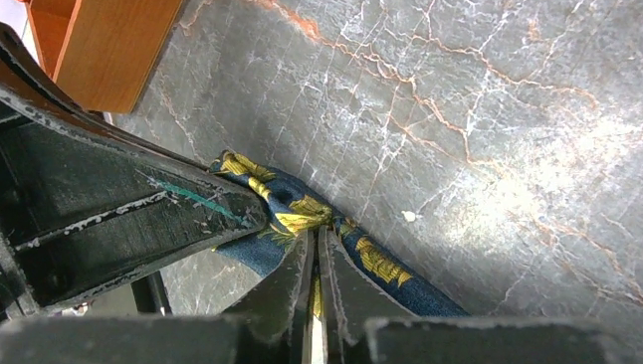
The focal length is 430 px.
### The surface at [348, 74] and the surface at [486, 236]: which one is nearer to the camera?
The nearer to the camera, of the surface at [348, 74] and the surface at [486, 236], is the surface at [486, 236].

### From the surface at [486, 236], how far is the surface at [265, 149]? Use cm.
As the crow flies, the surface at [486, 236] to the surface at [265, 149] is 10.3 cm.

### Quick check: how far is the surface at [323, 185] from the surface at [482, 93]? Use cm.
The direct distance between the surface at [323, 185] and the surface at [482, 93] works out to 6.6 cm.

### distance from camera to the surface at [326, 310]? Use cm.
The surface at [326, 310] lies at roughly 8.2 cm from the camera.

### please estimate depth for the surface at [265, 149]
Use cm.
From the viewpoint of this photo, the surface at [265, 149] is 18.8 cm away.

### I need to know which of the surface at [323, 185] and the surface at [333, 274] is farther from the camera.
As for the surface at [323, 185] and the surface at [333, 274], the farther away is the surface at [323, 185].

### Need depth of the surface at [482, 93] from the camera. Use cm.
Relative to the camera, the surface at [482, 93] sits at a depth of 12.2 cm.

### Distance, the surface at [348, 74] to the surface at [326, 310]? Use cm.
The actual distance between the surface at [348, 74] and the surface at [326, 310] is close to 9.9 cm.

